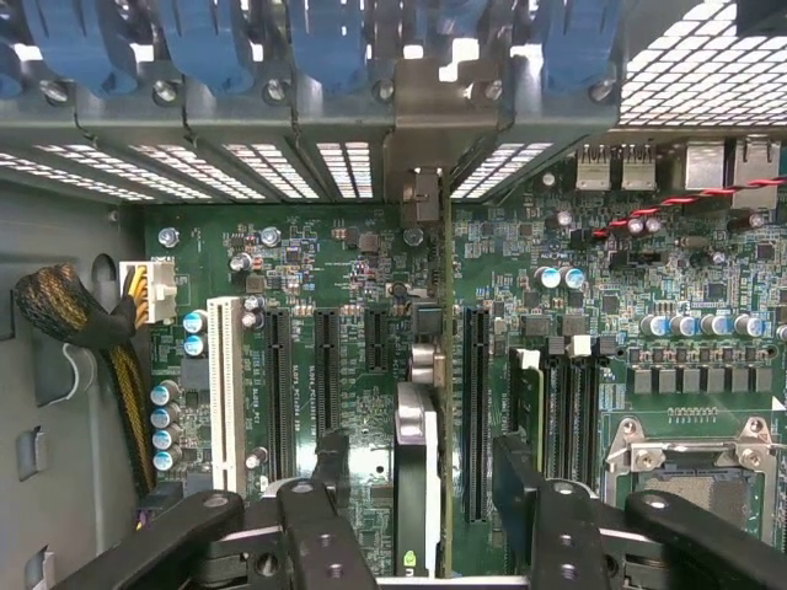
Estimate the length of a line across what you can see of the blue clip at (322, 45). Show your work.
Actual size ≈ 1.2 cm
Edges: (293, 48), (365, 42)
Size in pixels = √((365 - 293)² + (48 - 42)²) = 72 px
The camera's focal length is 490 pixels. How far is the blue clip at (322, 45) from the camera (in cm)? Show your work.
Depth = focal length · actual size / size in pixels = 490 · 1.2 / 72 = 8.2 cm
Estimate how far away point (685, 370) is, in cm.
19.9
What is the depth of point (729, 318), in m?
0.204
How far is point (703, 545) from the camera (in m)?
0.084
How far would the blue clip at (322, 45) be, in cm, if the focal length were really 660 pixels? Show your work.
Depth = focal length · actual size / size in pixels = 660 · 1.2 / 72 = 11.0 cm
